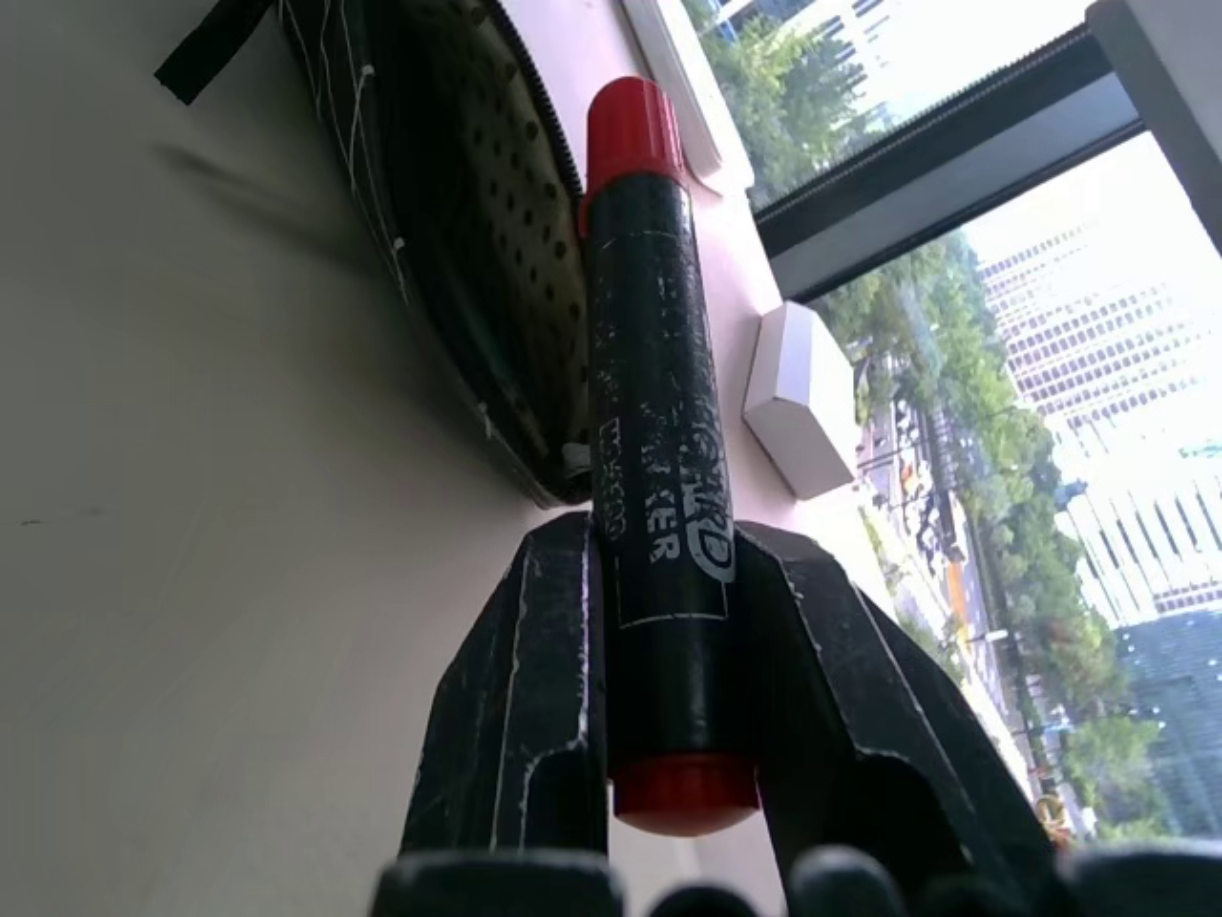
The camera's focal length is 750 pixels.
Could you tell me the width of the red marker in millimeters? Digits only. 17
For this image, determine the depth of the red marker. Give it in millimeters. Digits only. 91
